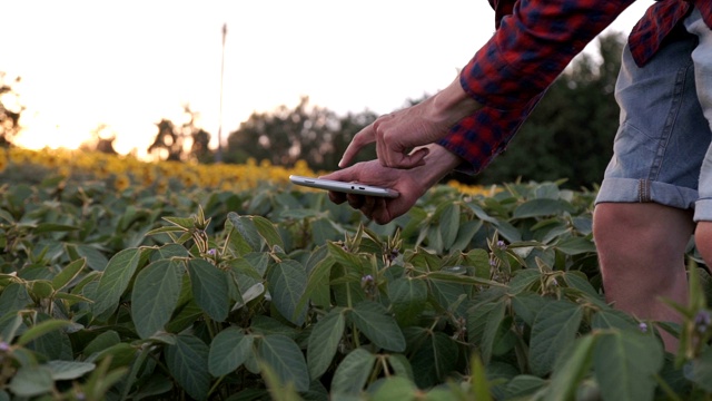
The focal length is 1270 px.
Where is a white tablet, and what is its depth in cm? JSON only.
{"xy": [344, 186], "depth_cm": 199.8}
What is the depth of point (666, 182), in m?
1.891
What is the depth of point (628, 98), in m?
1.962
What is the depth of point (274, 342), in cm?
159.9
